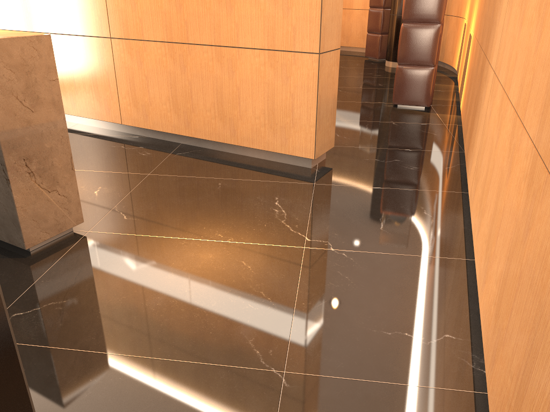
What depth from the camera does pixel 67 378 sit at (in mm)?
1838

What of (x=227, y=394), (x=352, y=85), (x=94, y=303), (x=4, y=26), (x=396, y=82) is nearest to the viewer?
(x=227, y=394)

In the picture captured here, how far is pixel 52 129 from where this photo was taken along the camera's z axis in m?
2.61

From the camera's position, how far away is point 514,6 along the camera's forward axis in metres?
2.37

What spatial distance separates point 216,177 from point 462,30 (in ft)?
20.3

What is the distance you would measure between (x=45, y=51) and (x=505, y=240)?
2.36m

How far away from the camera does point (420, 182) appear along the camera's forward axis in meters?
3.72

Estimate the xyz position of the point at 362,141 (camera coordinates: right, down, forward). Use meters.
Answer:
(0.86, -0.64, 4.71)

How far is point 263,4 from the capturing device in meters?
3.61

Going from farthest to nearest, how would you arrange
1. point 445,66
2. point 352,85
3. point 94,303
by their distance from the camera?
point 445,66, point 352,85, point 94,303

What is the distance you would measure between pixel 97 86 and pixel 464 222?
3.71 meters

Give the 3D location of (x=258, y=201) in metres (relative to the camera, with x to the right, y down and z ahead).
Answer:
(-0.12, -0.03, 3.37)

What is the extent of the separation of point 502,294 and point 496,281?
0.16 m

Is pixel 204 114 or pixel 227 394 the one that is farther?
pixel 204 114

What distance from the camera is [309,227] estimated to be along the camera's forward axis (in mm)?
3009

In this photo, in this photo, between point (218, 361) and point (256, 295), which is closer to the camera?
point (218, 361)

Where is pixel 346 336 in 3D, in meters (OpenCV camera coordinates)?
(0.31, 0.57, 2.07)

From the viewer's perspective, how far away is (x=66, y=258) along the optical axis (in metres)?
2.65

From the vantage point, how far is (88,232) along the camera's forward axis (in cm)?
293

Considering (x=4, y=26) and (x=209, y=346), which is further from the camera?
(x=4, y=26)

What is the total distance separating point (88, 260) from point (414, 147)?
3155 mm

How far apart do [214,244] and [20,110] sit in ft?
4.06

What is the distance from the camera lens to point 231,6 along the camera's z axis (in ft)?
12.3
